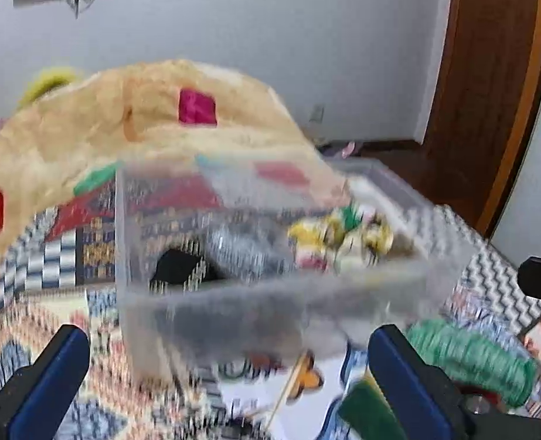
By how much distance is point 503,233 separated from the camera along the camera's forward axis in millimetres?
1243

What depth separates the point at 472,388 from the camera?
188 millimetres

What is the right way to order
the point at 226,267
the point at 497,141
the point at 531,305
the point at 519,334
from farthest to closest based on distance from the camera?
the point at 497,141
the point at 531,305
the point at 519,334
the point at 226,267

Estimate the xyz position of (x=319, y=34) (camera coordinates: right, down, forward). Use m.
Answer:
(0.268, -0.928, 1.640)

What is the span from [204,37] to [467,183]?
5.515ft

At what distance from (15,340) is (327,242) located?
24.5 centimetres

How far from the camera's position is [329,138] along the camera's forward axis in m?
2.029

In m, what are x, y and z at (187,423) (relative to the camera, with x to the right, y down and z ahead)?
(-0.044, 0.115, 0.177)

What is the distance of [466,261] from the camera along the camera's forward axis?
0.815 ft

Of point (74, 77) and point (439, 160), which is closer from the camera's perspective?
point (74, 77)

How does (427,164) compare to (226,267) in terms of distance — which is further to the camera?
(427,164)

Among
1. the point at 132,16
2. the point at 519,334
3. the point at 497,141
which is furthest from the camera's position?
the point at 497,141

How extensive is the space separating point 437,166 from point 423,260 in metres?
2.209

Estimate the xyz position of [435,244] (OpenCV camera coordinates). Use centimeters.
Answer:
(14.3, 2.0, 28.8)

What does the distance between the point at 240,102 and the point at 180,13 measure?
2.779 feet

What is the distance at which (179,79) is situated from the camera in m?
0.721

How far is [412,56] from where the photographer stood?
1.956m

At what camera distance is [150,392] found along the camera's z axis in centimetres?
18.8

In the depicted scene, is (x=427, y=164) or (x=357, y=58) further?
(x=427, y=164)

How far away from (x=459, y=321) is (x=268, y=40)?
5.168ft

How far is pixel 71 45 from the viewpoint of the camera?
116.7 cm

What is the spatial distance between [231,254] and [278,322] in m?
0.050

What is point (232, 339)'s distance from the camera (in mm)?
198
